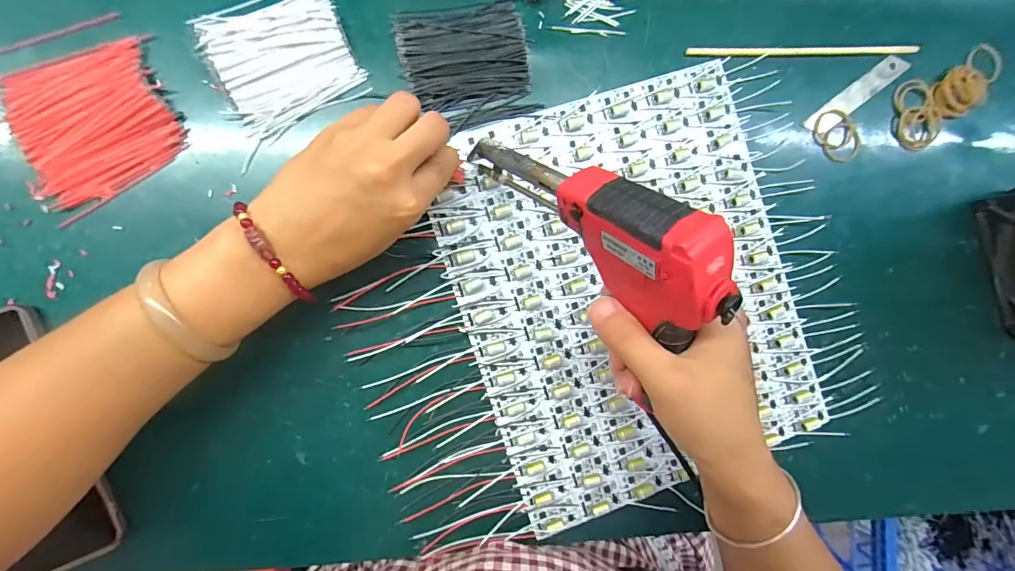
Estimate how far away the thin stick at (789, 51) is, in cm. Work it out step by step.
Endpoints: (685, 52), (919, 49)
Physical span ≈ 17.9 cm
Span in the image = √((919 - 685)² + (52 - 49)²) = 234 px
Focal length ≈ 450 px
Depth = focal length · physical span / span in the image = 450 · 17.9 / 234 = 34.4 cm
